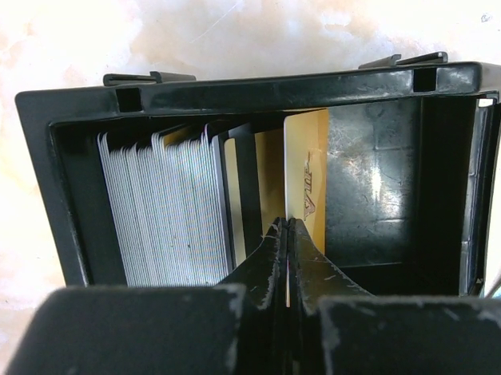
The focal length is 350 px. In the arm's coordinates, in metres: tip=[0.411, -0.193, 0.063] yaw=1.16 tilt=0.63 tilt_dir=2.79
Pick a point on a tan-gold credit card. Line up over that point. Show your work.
Tan-gold credit card: at (305, 125)
Spot straight below the gripper: (293, 198)
Error right in the picture ≈ 0.007 m
Error up in the picture ≈ 0.044 m
Picture right, in the arm's axes = (cos(yaw), sin(yaw)) = (cos(1.16), sin(1.16)) = (0.399, 0.917)
Picture up, in the arm's axes = (-sin(yaw), cos(yaw)) = (-0.917, 0.399)
Move = error right × picture right + error up × picture up = 0.007 × (0.399, 0.917) + 0.044 × (-0.917, 0.399) = (-0.038, 0.024) m
Goal = tip + move = (0.411, -0.193) + (-0.038, 0.024) = (0.373, -0.169) m
Length of the move = √((-0.038)² + 0.024²) = 0.045 m
Lined up before the move (within 0.02 m)? 0.045 ≥ 0.02, so no
